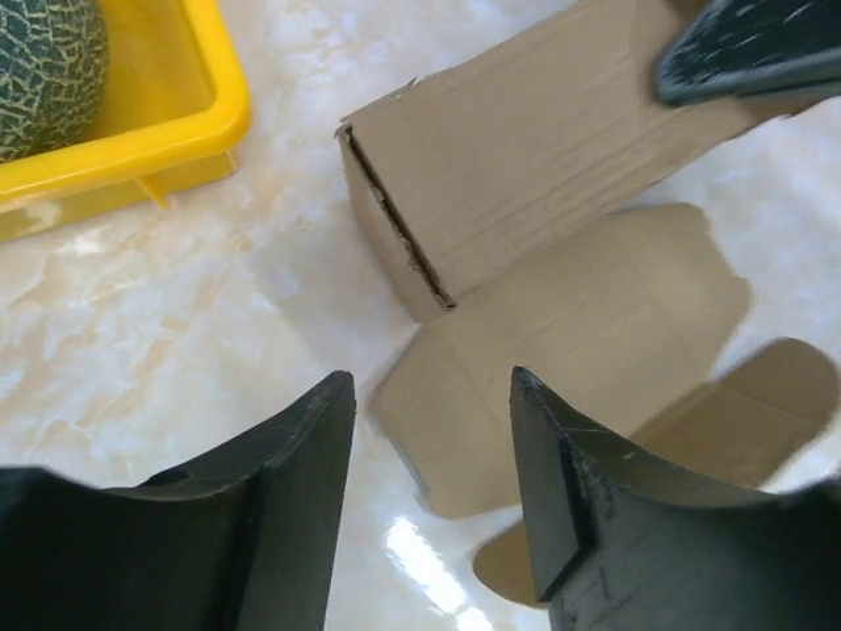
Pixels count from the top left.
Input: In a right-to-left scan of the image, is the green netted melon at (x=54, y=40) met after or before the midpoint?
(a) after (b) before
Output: a
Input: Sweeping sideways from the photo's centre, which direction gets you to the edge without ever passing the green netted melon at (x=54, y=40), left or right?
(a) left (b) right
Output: b
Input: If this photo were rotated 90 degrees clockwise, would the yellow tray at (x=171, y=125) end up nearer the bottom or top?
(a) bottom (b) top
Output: b
